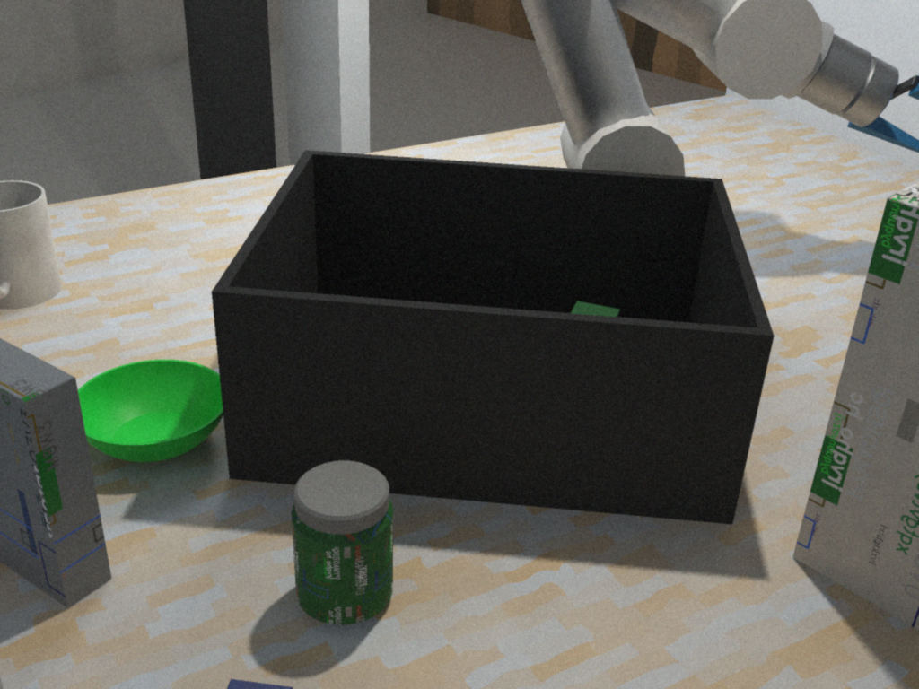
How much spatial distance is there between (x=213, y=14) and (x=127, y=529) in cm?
146.7

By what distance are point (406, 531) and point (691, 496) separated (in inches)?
8.66

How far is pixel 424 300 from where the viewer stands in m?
1.06

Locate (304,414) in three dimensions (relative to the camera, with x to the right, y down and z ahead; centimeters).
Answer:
(-11.9, 5.4, 79.3)

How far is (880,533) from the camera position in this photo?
71.0cm

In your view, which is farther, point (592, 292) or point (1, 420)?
point (592, 292)

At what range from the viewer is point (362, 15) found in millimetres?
1913

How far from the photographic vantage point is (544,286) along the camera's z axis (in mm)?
1042

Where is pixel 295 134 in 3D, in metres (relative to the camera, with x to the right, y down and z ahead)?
(-0.351, -0.451, 2.217)

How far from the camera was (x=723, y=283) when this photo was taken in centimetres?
87.3

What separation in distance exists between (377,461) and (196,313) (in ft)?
1.15

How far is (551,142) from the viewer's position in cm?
155.5

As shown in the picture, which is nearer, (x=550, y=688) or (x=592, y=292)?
(x=550, y=688)

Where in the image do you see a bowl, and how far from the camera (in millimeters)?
[151,408], 901 millimeters

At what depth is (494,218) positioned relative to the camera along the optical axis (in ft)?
3.31

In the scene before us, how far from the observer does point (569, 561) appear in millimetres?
763

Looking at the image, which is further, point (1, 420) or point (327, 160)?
point (327, 160)

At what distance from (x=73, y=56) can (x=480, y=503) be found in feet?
12.16
